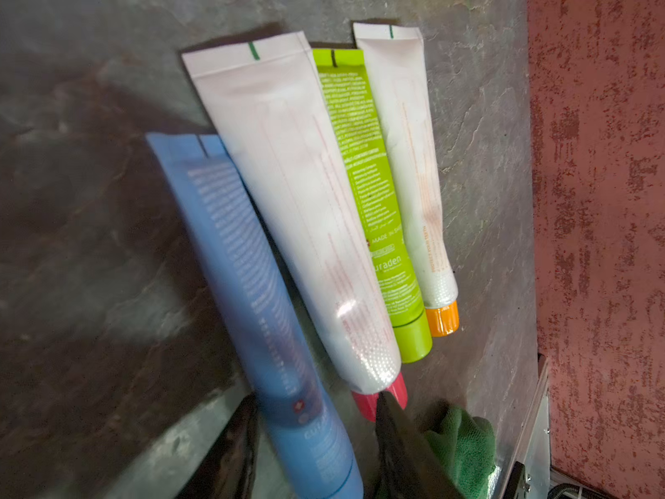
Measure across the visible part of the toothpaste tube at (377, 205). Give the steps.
Real size ≈ 15.0 cm
Edge pixels: (336, 50), (418, 359)
Apparent size = √((418 - 336)² + (359 - 50)²) = 320 px
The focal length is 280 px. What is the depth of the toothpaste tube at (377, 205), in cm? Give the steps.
Distance from the camera = focal length · real size / apparent size = 280 · 15.0 / 320 = 13.1 cm
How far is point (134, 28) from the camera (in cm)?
8.3
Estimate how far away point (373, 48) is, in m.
0.145
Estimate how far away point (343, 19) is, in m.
0.139
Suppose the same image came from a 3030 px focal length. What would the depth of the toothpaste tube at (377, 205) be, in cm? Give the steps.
Distance from the camera = focal length · real size / apparent size = 3030 · 15.0 / 320 = 142.0 cm
